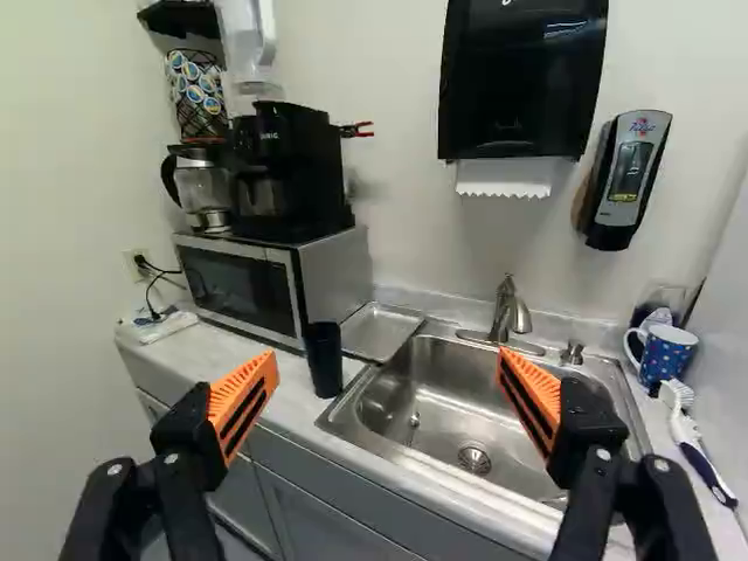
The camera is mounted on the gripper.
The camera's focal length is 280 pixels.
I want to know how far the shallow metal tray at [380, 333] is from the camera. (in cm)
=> It's roughly 85.0 cm from the lens.
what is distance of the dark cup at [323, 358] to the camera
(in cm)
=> The dark cup at [323, 358] sits about 57.4 cm away.
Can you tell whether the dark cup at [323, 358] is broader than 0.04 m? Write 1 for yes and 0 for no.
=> 1
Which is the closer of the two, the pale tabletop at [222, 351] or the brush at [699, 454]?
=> The brush is closer.
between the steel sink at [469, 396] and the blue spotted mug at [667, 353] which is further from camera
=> I think the steel sink.
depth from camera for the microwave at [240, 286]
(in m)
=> About 0.751 m from the camera.
